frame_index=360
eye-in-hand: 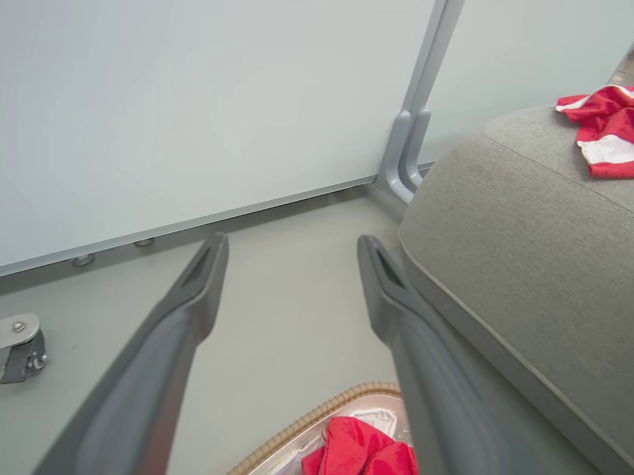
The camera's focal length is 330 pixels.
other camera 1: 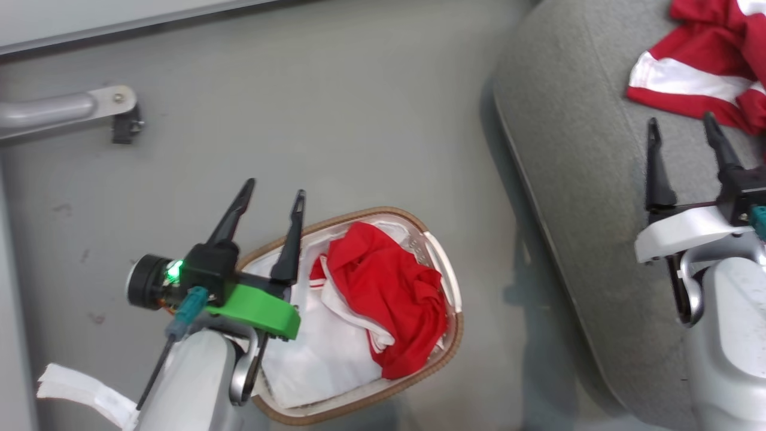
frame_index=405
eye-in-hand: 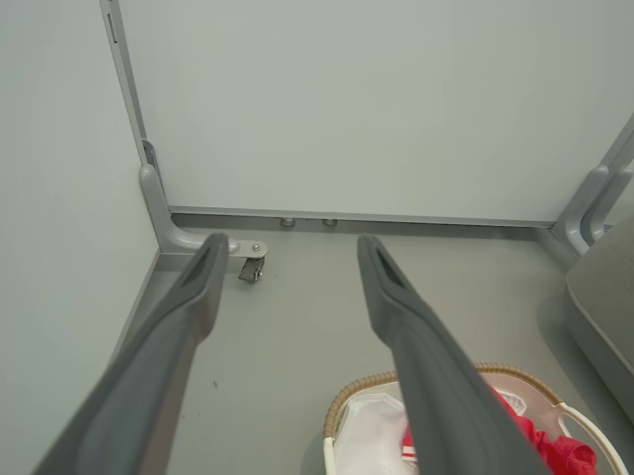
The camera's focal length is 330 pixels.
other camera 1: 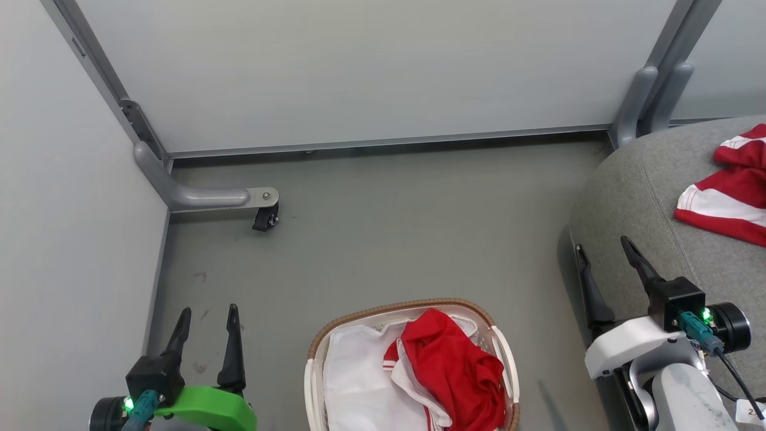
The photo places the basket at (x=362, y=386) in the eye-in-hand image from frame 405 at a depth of 0.386 m.
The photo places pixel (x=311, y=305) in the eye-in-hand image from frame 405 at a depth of 0.639 m.
